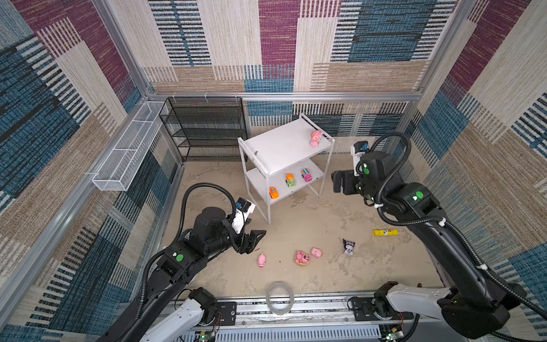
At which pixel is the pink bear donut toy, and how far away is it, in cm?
(302, 259), 83.7 cm
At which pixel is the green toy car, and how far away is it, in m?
(289, 180), 0.882 m
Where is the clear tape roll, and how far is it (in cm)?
(288, 288), 77.5 cm
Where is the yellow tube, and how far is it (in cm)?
(376, 232), 91.4 cm
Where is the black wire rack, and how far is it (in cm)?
(202, 128), 112.0 cm
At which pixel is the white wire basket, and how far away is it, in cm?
(117, 171), 72.0 cm
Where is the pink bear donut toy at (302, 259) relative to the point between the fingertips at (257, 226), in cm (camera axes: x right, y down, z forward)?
16.1, 16.0, 14.7
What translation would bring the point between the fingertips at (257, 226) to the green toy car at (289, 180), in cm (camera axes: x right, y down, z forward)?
11.6, -14.4, 19.1
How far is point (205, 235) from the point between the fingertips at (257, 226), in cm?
22.2
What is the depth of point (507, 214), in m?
0.620
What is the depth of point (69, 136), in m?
0.596
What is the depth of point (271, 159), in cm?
75.3
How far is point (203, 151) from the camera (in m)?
1.230
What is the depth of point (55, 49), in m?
0.561
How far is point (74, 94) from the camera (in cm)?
61.6
